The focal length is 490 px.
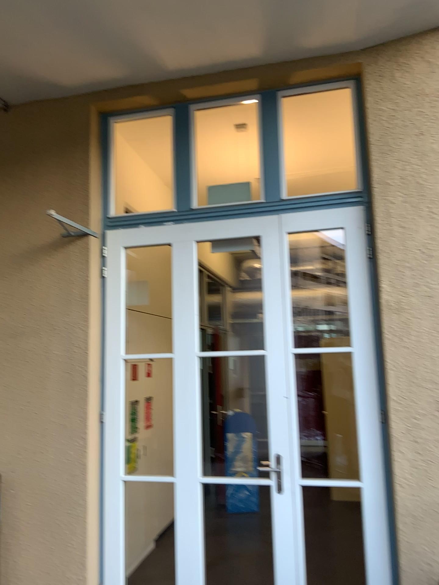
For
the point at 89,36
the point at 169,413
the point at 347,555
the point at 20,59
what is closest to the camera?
the point at 89,36

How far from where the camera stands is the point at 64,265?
3359mm

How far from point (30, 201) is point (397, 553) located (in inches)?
128

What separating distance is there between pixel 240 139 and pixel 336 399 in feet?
7.93

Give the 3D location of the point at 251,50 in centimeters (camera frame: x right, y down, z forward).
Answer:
(20, -145, 298)

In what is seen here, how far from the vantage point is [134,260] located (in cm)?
416

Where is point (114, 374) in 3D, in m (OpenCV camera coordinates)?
(-0.70, 0.59, 3.25)

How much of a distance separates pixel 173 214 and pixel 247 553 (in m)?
2.94

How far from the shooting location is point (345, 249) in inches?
121

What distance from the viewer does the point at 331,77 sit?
10.2 feet

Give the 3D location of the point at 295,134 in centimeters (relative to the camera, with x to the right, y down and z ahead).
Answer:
(64, -127, 407)

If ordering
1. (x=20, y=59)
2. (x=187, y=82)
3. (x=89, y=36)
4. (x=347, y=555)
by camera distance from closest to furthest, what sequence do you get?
(x=89, y=36) < (x=20, y=59) < (x=187, y=82) < (x=347, y=555)

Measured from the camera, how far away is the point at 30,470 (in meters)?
3.20

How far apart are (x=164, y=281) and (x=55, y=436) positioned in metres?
1.48

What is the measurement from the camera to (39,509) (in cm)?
315

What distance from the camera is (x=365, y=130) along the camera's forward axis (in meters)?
2.99

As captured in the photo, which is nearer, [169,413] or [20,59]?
[20,59]

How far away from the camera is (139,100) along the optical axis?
11.1ft

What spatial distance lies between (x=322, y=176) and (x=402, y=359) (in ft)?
8.17

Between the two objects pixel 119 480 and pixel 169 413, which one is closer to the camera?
pixel 119 480

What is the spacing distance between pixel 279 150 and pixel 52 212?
1638 millimetres

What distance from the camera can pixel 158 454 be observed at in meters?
4.72

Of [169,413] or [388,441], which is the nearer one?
[388,441]
